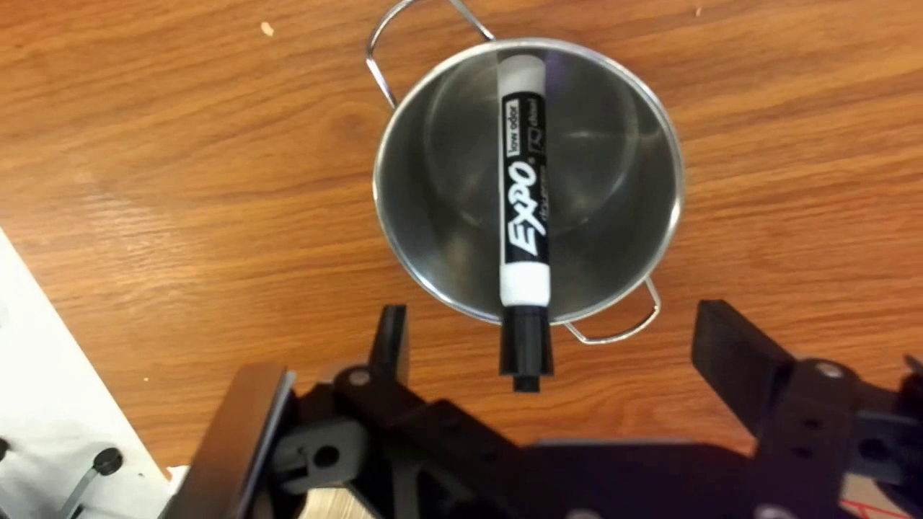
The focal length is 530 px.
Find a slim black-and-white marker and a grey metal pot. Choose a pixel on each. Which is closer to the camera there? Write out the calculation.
Slim black-and-white marker: pixel (520, 71), depth: about 17.9 cm
Grey metal pot: pixel (614, 143), depth: about 22.0 cm
Compare the depths: 17.9 < 22.0
Closer to the camera: slim black-and-white marker
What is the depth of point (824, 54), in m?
0.201
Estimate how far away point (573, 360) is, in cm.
28.6
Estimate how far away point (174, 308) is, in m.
0.307
